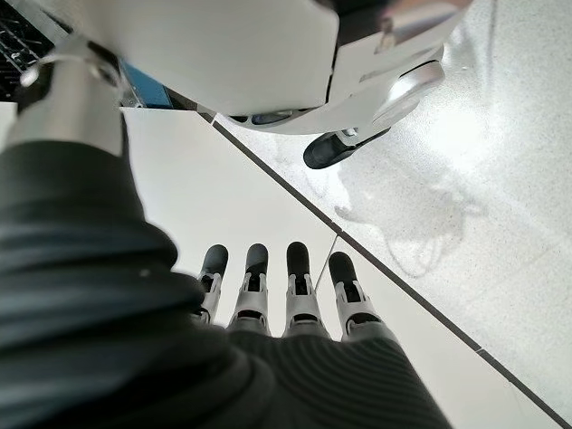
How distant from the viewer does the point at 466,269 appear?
63.2 centimetres

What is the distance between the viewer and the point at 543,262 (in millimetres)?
590

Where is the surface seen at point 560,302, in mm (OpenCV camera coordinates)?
(515, 164, 595)

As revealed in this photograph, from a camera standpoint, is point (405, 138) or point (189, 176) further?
point (405, 138)

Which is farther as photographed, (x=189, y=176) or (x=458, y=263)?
(x=458, y=263)

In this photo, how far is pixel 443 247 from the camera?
63.6 centimetres

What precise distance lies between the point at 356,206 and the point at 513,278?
32.1 centimetres

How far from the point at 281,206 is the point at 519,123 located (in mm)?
452

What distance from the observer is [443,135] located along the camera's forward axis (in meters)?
0.583

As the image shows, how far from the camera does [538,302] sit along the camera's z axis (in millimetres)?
606

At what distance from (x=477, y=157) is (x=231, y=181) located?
1.556ft

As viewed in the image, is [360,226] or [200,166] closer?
[200,166]

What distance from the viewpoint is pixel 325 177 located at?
663 mm

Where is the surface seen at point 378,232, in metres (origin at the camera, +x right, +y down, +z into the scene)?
(0.208, 0.039, 0.664)

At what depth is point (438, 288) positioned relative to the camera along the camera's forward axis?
65.8cm

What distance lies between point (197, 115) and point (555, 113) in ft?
2.171

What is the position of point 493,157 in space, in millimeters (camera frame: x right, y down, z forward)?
(389, -110, 569)

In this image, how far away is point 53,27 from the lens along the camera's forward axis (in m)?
0.534

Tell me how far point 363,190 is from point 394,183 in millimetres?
63

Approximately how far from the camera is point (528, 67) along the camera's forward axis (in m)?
0.516

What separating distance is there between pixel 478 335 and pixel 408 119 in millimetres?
472
